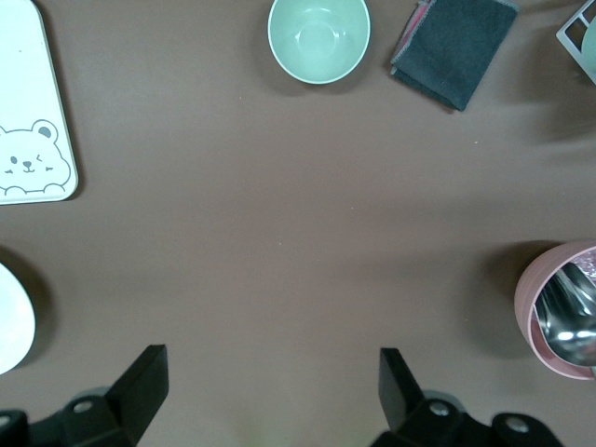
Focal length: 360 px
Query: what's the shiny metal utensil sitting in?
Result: It's in the pink container on the right.
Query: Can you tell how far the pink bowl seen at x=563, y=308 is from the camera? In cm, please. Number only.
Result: 51.9
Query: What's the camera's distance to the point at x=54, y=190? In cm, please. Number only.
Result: 51.8
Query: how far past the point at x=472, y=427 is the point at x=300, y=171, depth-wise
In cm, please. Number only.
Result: 41.5
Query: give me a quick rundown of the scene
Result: A plain grey-brown surface is seen from above, with household items around the edges and the middle left clear. There's a white board with a cartoon on the left, a mint green bowl and a folded dark cloth along the top, and a pink container on the right. A round white item is cut off at the left edge, and two black gripper fingers show at the bottom.
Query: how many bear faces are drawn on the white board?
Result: There is one bear face drawn on it.
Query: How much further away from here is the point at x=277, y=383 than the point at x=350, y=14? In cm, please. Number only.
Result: 14.6
